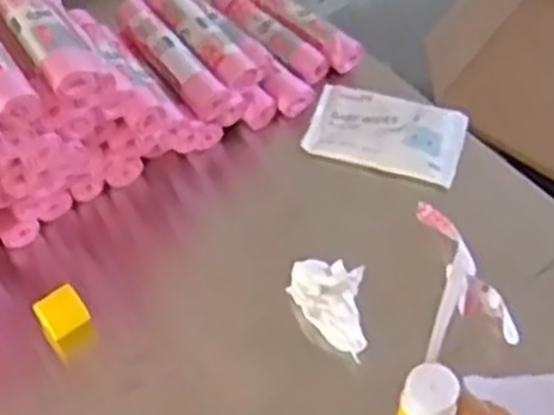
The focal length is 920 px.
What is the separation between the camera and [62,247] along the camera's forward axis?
72.7 cm

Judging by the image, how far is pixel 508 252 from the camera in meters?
0.681

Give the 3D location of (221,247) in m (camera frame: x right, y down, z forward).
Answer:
(-0.048, 0.034, 0.791)

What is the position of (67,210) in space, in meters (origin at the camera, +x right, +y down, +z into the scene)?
(-0.162, 0.002, 0.701)

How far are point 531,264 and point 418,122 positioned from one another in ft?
0.458

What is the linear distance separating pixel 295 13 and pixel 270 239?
19.7cm

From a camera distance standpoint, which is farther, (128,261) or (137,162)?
(128,261)

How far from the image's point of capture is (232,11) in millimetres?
803

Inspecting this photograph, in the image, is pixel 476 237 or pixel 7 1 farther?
pixel 476 237

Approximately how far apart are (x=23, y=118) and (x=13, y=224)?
5.18 inches

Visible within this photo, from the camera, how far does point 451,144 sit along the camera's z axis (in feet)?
2.414

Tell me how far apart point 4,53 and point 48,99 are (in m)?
0.041

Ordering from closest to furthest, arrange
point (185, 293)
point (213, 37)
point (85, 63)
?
point (85, 63) < point (213, 37) < point (185, 293)

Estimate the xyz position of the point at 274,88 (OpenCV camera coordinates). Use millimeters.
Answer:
(-2, -97, 747)

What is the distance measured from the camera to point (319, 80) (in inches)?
30.49

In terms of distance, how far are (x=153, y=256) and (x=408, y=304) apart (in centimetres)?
22.2

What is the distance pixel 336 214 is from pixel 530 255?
15.5cm

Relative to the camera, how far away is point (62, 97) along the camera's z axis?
1.883ft

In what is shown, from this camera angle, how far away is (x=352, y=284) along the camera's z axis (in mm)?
652

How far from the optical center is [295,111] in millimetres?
754

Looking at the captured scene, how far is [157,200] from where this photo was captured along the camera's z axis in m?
0.761

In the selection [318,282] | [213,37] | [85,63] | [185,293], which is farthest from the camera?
[185,293]

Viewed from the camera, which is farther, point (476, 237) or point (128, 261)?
point (128, 261)
